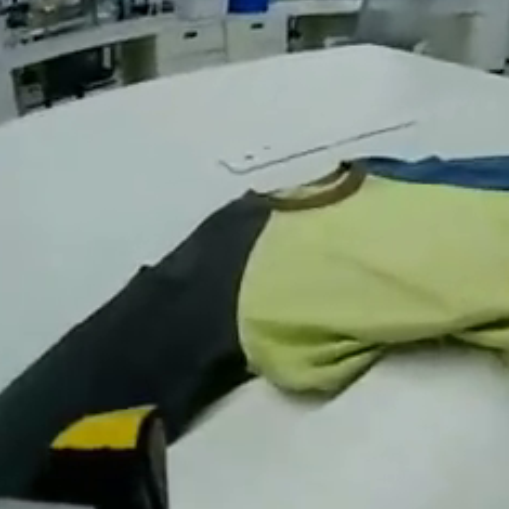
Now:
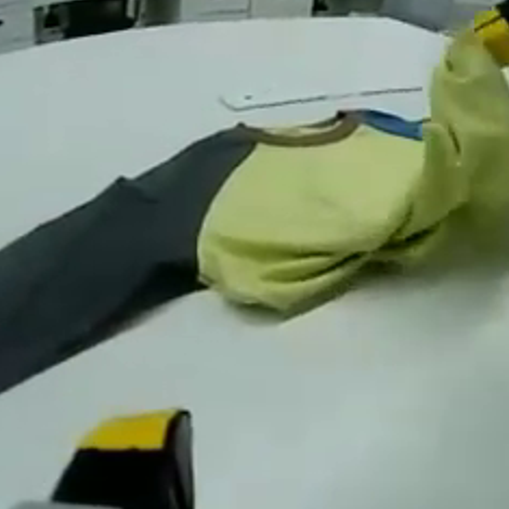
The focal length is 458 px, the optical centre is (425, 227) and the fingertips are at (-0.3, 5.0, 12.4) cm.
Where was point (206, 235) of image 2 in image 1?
[244, 319]
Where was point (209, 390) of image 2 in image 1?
[263, 475]
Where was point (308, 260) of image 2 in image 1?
[347, 335]
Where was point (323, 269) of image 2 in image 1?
[363, 342]
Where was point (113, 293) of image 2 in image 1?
[166, 393]
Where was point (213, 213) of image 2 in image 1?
[245, 293]
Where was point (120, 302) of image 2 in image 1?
[175, 402]
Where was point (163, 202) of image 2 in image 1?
[193, 287]
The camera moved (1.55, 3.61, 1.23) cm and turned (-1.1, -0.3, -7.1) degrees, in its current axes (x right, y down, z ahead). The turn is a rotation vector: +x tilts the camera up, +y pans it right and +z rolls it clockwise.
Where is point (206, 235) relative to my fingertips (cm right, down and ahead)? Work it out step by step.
Match in image 1: (244, 319)
Lens distortion: too large to triangulate
Depth ≈ 27.0 cm
Right of the camera ≈ -14.0 cm
Down from the camera ≈ 0.5 cm
From the fingertips = (right, down, depth) − fingertips = (-14.0, 0.5, 27.0) − (-0.3, 5.0, 12.4) = (-13.7, -4.5, 14.6) cm
Between the fingers? no
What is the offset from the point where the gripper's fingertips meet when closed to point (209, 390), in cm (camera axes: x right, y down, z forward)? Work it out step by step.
Match in image 1: (263, 475)
Lens distortion: too large to triangulate
Depth ≈ 18.9 cm
Right of the camera ≈ -10.2 cm
Down from the camera ≈ 7.7 cm
From the fingertips = (right, down, depth) − fingertips = (-10.2, 7.7, 18.9) − (-0.3, 5.0, 12.4) = (-9.9, 2.7, 6.5) cm
Between the fingers? no
